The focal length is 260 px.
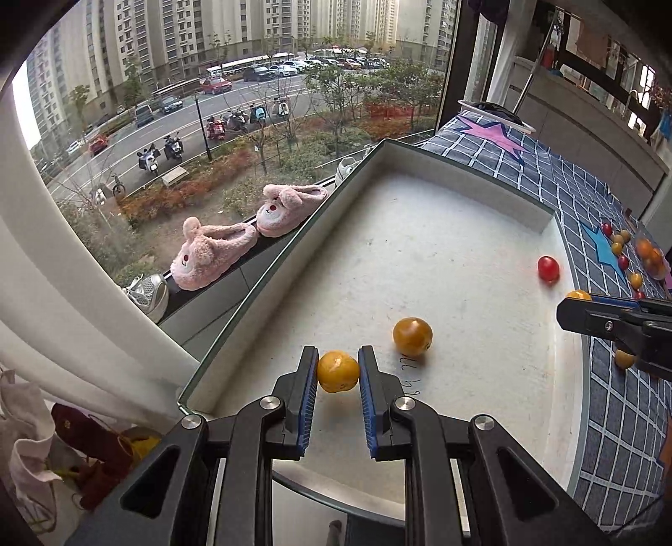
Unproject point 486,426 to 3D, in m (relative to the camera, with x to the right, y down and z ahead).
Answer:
(0.045, 0.042, 0.061)

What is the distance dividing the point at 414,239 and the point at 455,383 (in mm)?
113

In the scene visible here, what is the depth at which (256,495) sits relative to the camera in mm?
43

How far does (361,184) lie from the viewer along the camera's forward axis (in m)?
0.211

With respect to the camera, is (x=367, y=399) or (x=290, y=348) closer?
(x=367, y=399)

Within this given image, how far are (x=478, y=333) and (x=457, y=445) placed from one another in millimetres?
105

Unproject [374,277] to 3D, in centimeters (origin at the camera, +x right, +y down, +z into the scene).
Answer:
(2.4, -0.7, 17.2)

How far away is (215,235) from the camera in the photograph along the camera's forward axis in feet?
1.982

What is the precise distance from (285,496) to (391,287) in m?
0.140

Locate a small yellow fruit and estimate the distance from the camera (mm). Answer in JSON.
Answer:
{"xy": [338, 372], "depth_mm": 106}

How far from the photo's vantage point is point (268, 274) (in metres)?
0.131

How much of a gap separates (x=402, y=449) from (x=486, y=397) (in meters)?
0.091

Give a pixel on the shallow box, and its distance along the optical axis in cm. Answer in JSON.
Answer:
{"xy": [458, 166], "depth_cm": 22.5}

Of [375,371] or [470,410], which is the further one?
[470,410]

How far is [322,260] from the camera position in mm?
178

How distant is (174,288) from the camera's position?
0.575 metres

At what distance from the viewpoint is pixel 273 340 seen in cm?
14.3

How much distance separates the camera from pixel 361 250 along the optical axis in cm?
18.6

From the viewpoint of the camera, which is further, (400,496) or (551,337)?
(551,337)
